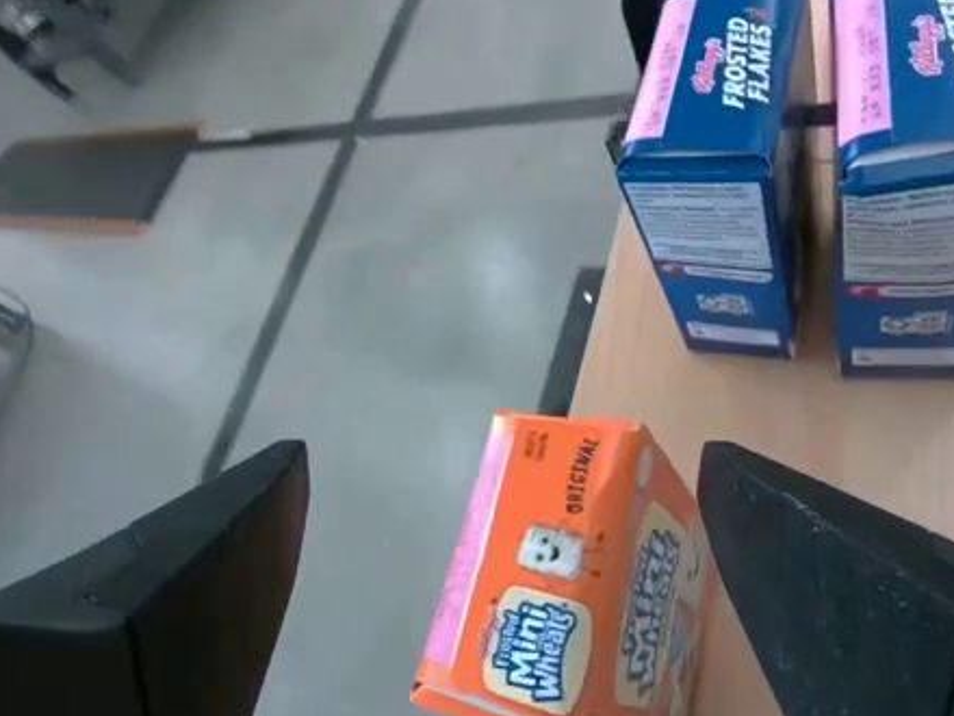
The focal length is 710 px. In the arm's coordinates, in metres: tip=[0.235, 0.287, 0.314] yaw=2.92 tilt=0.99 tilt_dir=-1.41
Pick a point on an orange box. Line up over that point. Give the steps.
Orange box: at (564, 586)
Where the gripper would land: (629, 560)
Gap right in the image ≈ -0.012 m
Gap up in the image ≈ -0.007 m
Image right, in the arm's axes = (cos(yaw), sin(yaw)) = (cos(2.92), sin(2.92)) = (-0.976, 0.220)
Image up, in the arm's axes = (-sin(yaw), cos(yaw)) = (-0.220, -0.976)
Move = gap right × image right + gap up × image up = -0.012 × (-0.976, 0.220) + (-0.007) × (-0.220, -0.976) = (0.013, 0.004) m
New position = tip + move = (0.235, 0.287) + (0.013, 0.004) = (0.248, 0.291) m
Distance to move = √(0.013² + 0.004²) = 0.014 m
Lined up before the move (within 0.02 m)? 0.014 < 0.02, so yes
